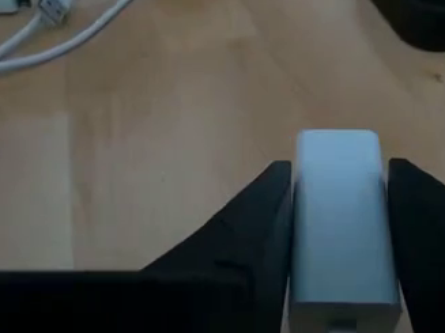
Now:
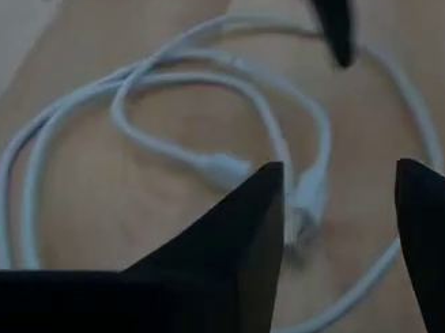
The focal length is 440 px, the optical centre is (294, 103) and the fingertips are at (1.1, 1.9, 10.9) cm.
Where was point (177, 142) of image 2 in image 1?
out of view
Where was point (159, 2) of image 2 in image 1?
out of view
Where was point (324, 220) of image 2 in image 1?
[73, 5]
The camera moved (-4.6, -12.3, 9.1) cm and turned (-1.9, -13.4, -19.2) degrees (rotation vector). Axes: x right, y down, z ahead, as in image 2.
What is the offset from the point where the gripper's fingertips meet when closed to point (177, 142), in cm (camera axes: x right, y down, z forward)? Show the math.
In image 1: out of view, so can't triangulate
Depth ≈ 17.0 cm
Right of the camera = (x − centre x) × depth / focal length = (177 − 294) × 17.0 / 440 = -4.5 cm
Down from the camera = (y − centre y) × depth / focal length = (142 − 103) × 17.0 / 440 = 1.5 cm
Offset = (right, down, depth) − fingertips = (-4.5, 1.5, 17.0) − (1.1, 1.9, 10.9) = (-5.6, -0.4, 6.1) cm
Between the fingers? no
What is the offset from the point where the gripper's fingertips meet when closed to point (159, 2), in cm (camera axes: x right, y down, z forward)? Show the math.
In image 1: out of view, so can't triangulate
Depth ≈ 23.0 cm
Right of the camera = (x − centre x) × depth / focal length = (159 − 294) × 23.0 / 440 = -7.1 cm
Down from the camera = (y − centre y) × depth / focal length = (2 − 103) × 23.0 / 440 = -5.3 cm
Offset = (right, down, depth) − fingertips = (-7.1, -5.3, 23.0) − (1.1, 1.9, 10.9) = (-8.2, -7.2, 12.1) cm
Between the fingers? no
